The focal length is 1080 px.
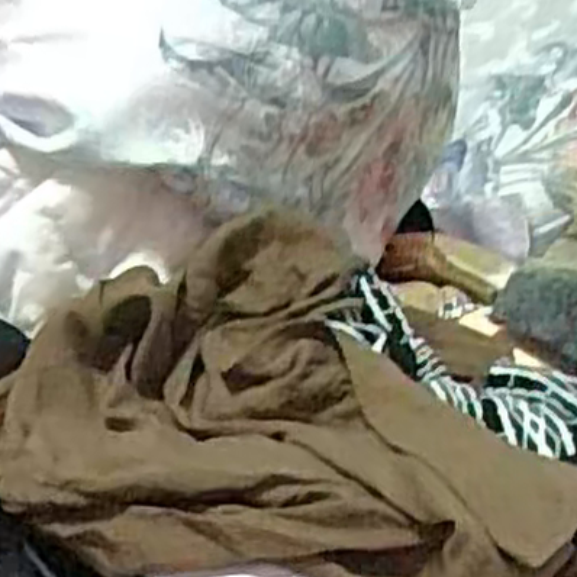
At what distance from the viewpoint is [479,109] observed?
47.36 inches

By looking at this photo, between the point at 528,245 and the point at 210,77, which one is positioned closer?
the point at 210,77

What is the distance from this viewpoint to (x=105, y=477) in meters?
0.56

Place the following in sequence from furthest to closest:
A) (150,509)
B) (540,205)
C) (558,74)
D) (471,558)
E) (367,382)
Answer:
(558,74)
(540,205)
(367,382)
(150,509)
(471,558)

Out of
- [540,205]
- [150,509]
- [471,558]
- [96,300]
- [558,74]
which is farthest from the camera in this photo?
[558,74]

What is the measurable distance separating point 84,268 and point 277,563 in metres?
0.28

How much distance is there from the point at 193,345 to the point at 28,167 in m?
0.17

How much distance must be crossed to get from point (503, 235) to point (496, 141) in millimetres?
113

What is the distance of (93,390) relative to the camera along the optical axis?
2.152 feet

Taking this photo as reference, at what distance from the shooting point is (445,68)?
87.3 centimetres

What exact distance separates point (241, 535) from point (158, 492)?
0.05 metres

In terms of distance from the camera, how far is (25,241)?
2.331ft

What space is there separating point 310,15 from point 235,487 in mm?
395

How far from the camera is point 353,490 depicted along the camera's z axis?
523 millimetres

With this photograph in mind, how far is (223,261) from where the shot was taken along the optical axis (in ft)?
2.40

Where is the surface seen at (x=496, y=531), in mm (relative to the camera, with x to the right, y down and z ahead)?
(93, 109, 482)

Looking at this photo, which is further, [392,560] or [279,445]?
[279,445]

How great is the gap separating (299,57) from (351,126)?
0.07 meters

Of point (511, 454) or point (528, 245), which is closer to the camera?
point (511, 454)

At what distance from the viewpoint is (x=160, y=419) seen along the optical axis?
634 millimetres

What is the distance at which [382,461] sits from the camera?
1.781 ft

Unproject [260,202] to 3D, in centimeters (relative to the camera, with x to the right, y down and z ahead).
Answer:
(-2.0, -6.0, 75.3)

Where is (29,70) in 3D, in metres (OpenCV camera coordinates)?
(-0.177, -0.149, 0.735)
